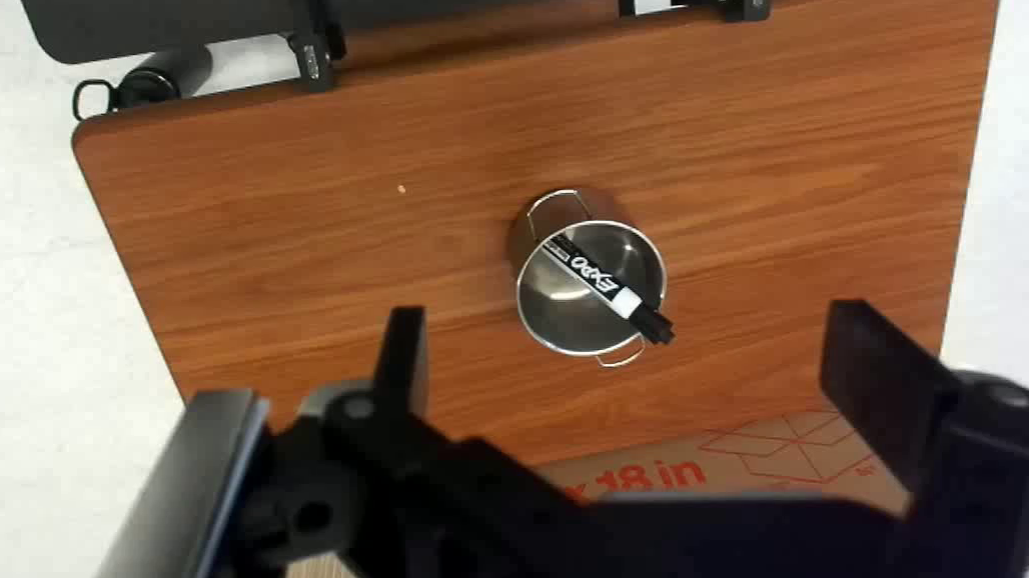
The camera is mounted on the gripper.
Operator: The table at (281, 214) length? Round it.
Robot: It's about 0.60 m long.
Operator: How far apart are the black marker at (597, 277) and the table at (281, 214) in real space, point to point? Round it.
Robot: They're about 0.21 m apart.
